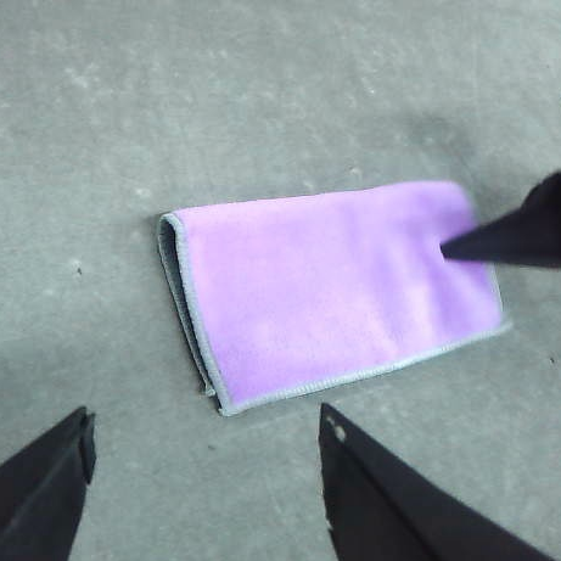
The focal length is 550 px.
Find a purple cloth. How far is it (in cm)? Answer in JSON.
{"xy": [314, 292], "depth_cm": 35.8}
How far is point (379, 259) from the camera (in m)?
0.388
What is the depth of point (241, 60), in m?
0.434
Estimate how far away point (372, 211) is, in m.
0.398
